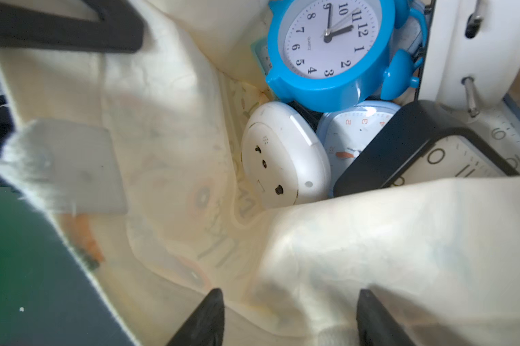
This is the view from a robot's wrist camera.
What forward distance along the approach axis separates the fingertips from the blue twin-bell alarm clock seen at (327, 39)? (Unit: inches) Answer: 4.5 inches
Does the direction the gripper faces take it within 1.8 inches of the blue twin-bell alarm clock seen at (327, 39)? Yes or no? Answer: no
